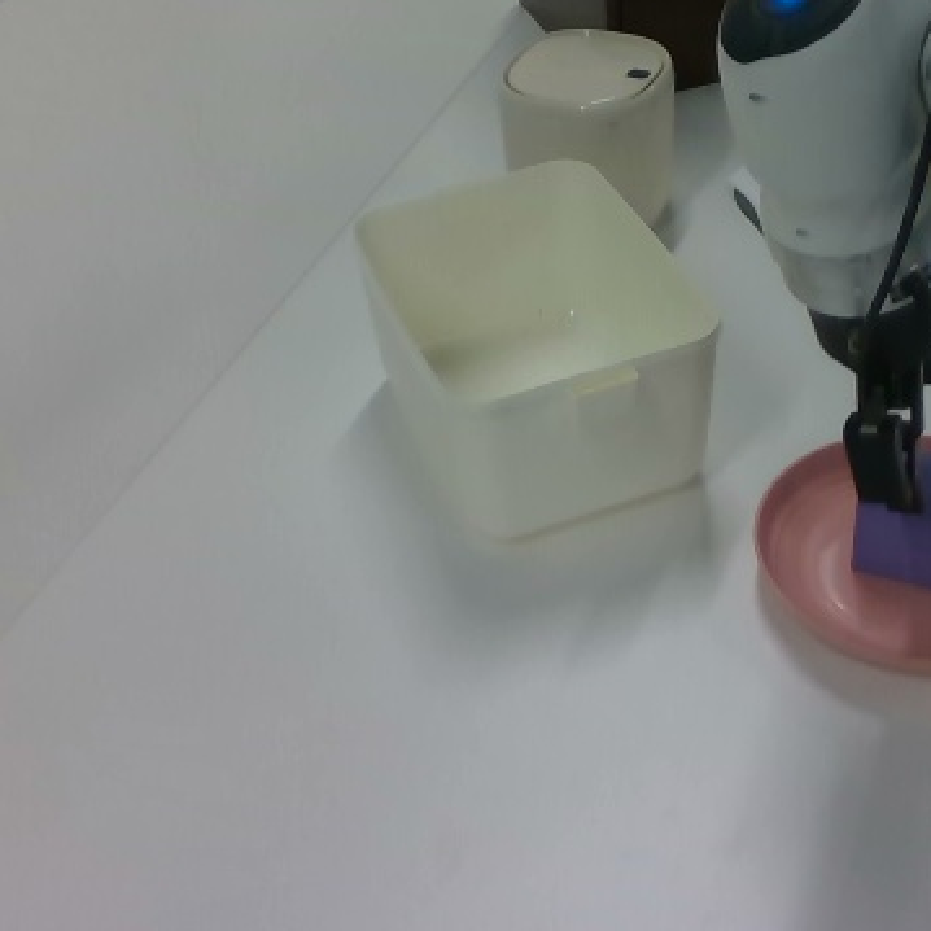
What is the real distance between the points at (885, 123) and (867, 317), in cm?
13.3
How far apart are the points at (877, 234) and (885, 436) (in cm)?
12.8
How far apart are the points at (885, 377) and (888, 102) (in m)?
0.187
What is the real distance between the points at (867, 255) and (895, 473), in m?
0.145
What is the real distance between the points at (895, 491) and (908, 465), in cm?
2.2
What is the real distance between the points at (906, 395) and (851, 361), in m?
0.045
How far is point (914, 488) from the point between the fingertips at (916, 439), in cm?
5.5
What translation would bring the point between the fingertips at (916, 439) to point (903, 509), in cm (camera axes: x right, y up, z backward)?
-1.7, -3.6, 4.0
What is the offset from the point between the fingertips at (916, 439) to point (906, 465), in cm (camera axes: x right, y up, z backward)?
-2.2, -0.8, 6.9
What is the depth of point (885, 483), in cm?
85.7
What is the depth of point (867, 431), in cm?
82.6
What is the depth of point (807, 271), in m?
0.775
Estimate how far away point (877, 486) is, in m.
0.858
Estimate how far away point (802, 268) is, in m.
0.777
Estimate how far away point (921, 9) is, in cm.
70.3
